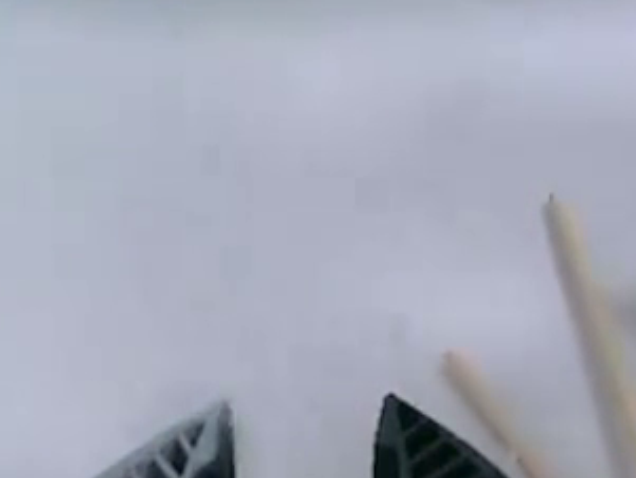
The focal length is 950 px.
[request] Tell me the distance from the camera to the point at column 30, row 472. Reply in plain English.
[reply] That's 24.9 cm.
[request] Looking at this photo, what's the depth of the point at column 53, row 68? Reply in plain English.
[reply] About 37.8 cm from the camera.
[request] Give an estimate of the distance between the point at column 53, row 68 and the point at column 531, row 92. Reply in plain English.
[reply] Around 18.5 cm, point to point.
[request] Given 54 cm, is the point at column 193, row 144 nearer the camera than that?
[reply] Yes.
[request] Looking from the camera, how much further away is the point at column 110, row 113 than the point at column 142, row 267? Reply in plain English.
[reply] That's about 5.8 cm.
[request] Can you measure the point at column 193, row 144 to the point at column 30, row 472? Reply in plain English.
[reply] It comes to 13.3 cm.
